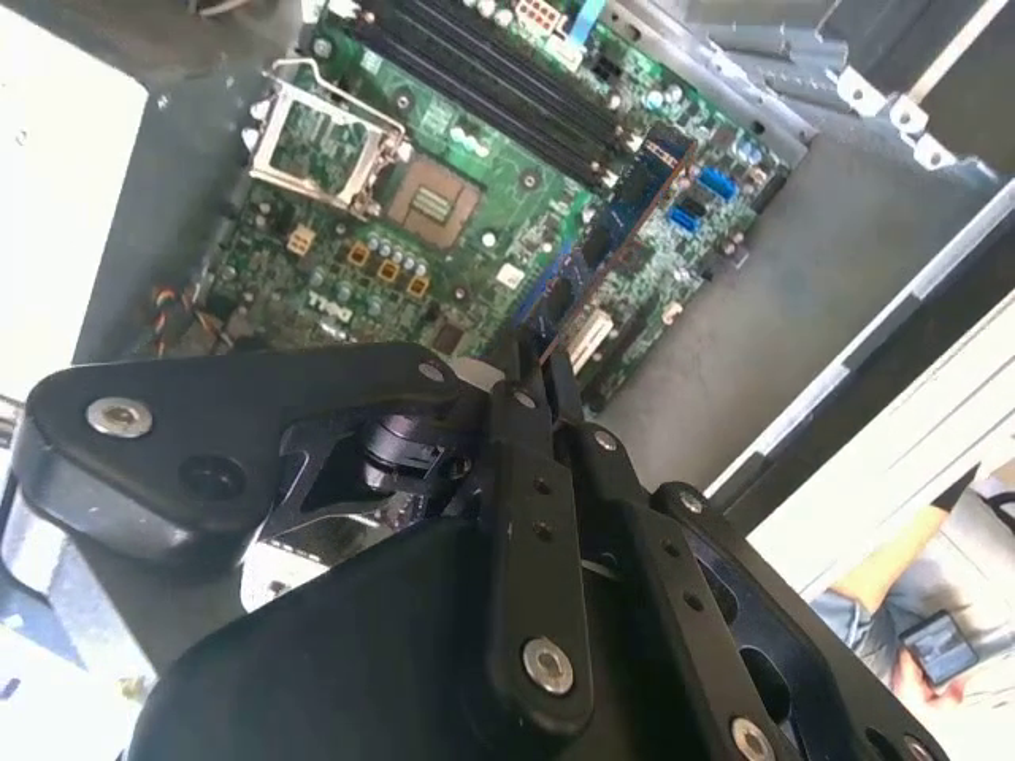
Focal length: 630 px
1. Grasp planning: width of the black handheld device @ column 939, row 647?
Approx. 7.2 cm.
